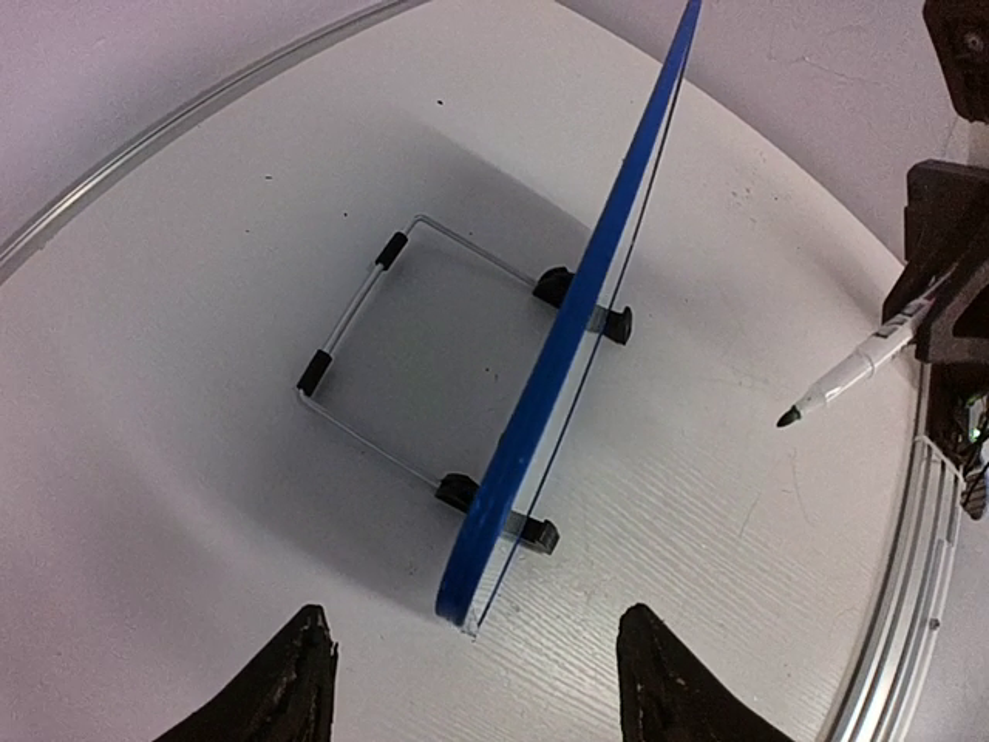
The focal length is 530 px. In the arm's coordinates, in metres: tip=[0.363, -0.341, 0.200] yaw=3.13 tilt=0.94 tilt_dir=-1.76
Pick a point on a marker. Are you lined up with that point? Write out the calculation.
Marker: at (893, 336)
Going straight down, the gripper lands at: (400, 615)
Error right in the image ≈ 0.122 m
Error up in the image ≈ 0.066 m
Image right, in the arm's axes = (cos(yaw), sin(yaw)) = (cos(3.13), sin(3.13)) = (-1.000, 0.012)
Image up, in the arm's axes = (-sin(yaw), cos(yaw)) = (-0.012, -1.000)
Move = error right × image right + error up × image up = 0.122 × (-1.000, 0.012) + 0.066 × (-0.012, -1.000) = (-0.123, -0.065) m
Target = tip + move = (0.363, -0.341) + (-0.123, -0.065) = (0.240, -0.406) m
Length of the move = √((-0.123)² + (-0.065)²) = 0.139 m
Lined up (within 0.02 m)? 0.139 ≥ 0.02, so no
